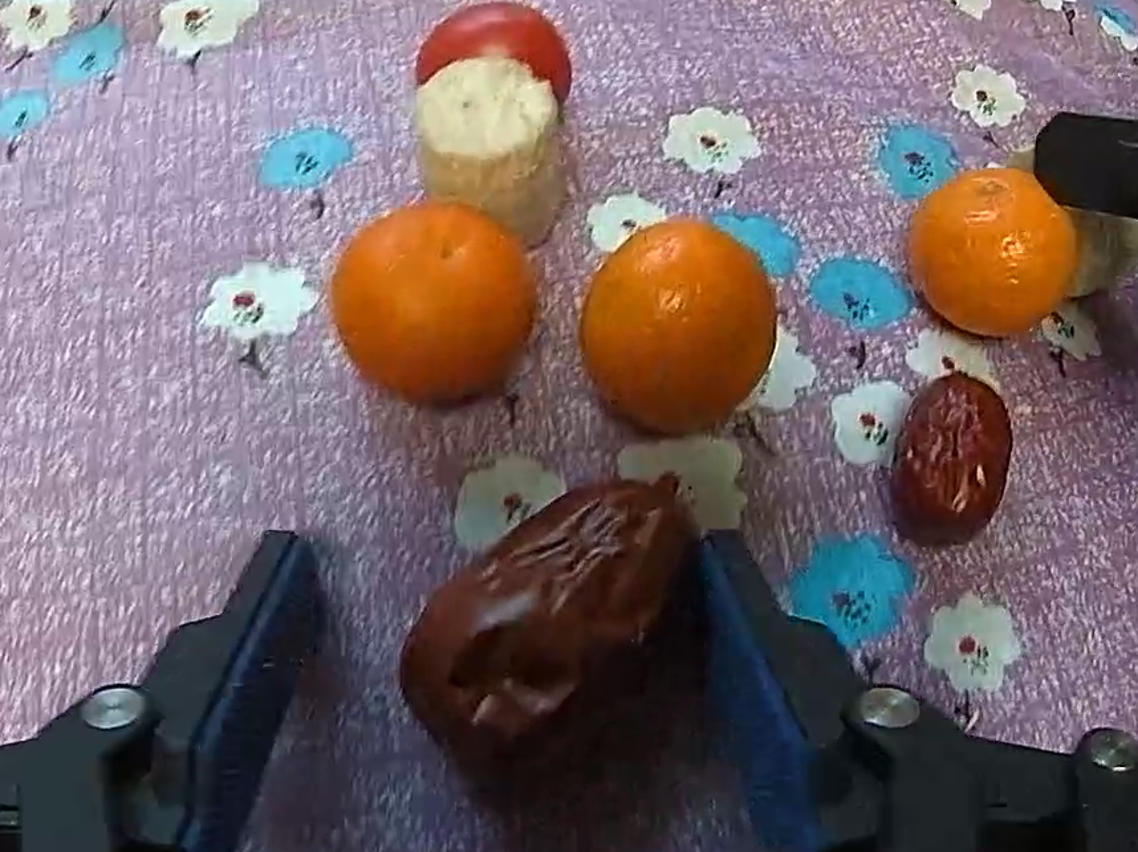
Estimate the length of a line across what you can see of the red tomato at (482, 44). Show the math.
Real span ≈ 3.0 cm
Edges: (426, 37), (568, 57)
Apparent span = √((568 - 426)² + (57 - 37)²) = 143 px
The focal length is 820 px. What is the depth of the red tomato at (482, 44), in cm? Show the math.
Depth = focal length × real span / apparent span = 820 × 3.0 / 143 = 17.2 cm
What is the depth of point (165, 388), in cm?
14.2
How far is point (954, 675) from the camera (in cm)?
11.5
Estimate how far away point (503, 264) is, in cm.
13.1
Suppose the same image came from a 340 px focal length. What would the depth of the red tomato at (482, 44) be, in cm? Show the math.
Depth = focal length × real span / apparent span = 340 × 3.0 / 143 = 7.1 cm
